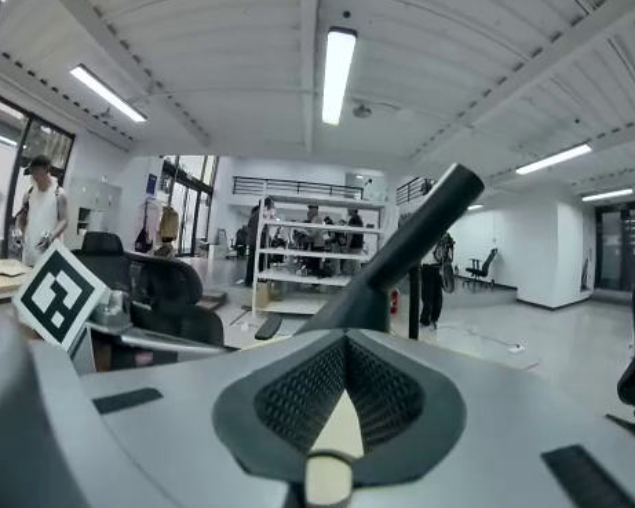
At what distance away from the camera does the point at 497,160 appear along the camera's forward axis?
277.5 cm

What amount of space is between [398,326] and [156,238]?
18.819 feet

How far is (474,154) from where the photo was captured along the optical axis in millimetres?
2807

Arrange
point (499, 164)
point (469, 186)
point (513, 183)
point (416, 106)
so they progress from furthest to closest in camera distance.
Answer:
point (513, 183) → point (499, 164) → point (416, 106) → point (469, 186)

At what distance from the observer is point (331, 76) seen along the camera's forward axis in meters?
1.347

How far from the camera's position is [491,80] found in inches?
48.19

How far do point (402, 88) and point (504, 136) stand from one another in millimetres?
1869

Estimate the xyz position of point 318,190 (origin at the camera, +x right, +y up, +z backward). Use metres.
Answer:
(0.020, 2.406, -7.773)

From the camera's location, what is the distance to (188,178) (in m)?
6.400

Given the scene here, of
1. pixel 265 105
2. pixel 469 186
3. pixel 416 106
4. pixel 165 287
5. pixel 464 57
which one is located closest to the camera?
pixel 469 186

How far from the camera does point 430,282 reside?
9.186ft

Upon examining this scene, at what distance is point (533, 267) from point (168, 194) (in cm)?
1010.4

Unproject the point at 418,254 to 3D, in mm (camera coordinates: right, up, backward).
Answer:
(108, -2, -211)

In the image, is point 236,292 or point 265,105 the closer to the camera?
point 265,105

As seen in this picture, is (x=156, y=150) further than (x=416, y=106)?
Yes

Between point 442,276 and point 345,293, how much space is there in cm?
303.3

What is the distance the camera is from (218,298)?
3.473 m

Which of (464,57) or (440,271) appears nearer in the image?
(464,57)

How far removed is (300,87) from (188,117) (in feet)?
6.479

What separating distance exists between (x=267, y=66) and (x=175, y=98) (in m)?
1.524

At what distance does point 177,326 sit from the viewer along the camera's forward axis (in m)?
0.668

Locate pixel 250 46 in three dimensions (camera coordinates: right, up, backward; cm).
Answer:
(-70.0, 186.5, -136.6)

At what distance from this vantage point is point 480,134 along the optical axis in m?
2.181
